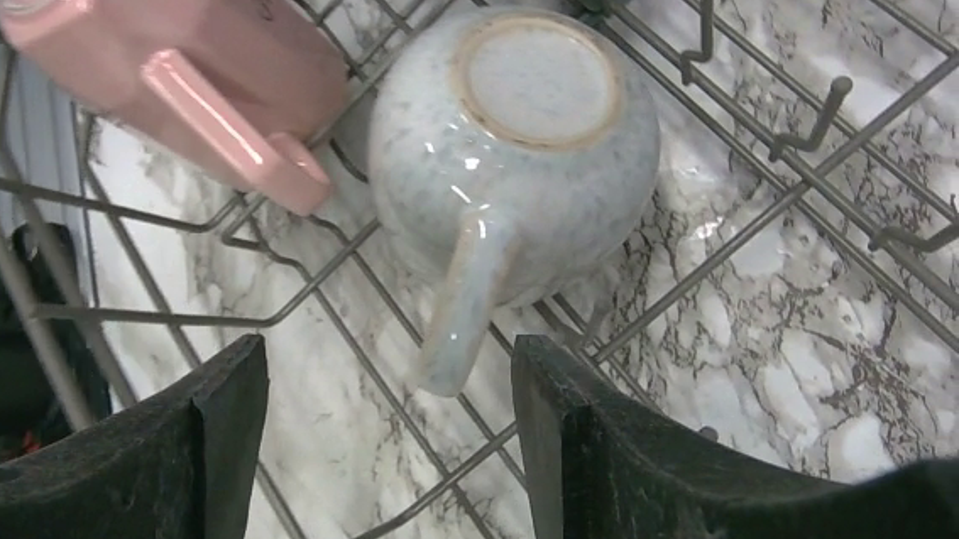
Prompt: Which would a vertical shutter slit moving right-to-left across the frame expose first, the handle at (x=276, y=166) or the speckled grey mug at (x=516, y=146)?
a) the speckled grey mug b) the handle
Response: a

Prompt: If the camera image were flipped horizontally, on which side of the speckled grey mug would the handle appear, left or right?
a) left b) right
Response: b

